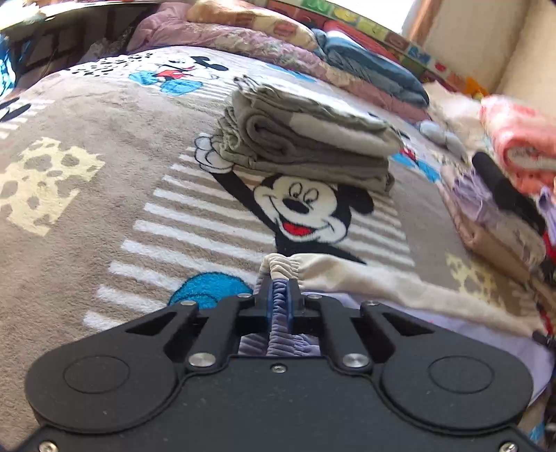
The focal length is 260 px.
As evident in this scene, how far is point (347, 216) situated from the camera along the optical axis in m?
0.295

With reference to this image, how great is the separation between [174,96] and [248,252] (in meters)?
0.360

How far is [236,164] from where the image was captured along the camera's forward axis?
1.013 ft

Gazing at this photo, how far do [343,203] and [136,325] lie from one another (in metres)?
0.275

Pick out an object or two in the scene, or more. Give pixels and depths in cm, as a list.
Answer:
- cartoon-mouse blanket (104, 195): 20.7 cm

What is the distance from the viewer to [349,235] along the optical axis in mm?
273

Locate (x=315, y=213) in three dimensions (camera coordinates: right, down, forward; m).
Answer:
(0.039, -0.012, 0.282)

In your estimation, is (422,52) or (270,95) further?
(422,52)

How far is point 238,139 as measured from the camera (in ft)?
1.035

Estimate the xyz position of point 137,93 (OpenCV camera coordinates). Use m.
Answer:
(-0.261, -0.241, 0.380)

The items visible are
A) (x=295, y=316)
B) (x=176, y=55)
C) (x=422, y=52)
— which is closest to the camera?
(x=295, y=316)

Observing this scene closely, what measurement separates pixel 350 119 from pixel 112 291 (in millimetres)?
340

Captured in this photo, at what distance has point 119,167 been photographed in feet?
0.787

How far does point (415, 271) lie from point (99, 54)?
5.324 ft

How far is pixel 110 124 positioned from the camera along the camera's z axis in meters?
0.289

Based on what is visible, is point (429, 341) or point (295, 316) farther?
point (295, 316)

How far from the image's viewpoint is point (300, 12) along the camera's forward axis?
1079mm

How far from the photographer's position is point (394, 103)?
97.3 cm
